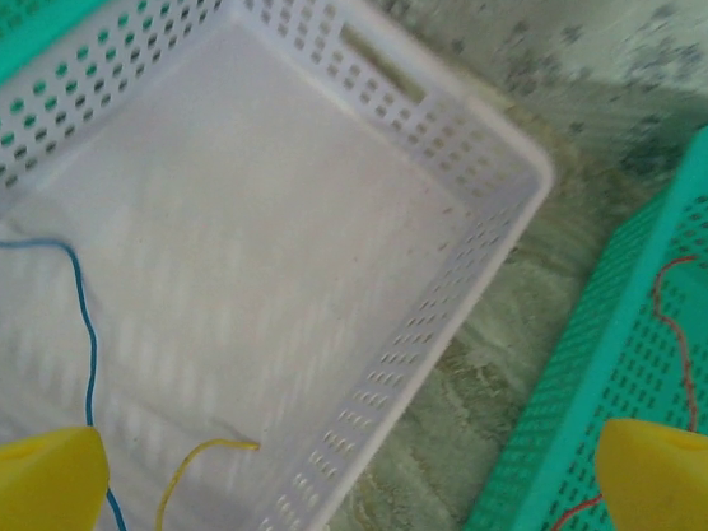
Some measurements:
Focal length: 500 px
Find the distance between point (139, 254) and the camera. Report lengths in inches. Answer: Roughly 12.1 in.
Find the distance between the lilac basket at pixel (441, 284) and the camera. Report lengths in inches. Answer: Roughly 12.9 in.
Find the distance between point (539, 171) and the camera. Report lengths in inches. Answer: Roughly 11.8 in.
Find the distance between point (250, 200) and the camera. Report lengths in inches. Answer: Roughly 13.1 in.
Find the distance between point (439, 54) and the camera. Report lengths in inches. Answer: Roughly 15.7 in.
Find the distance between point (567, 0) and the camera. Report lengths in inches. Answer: Roughly 12.3 in.
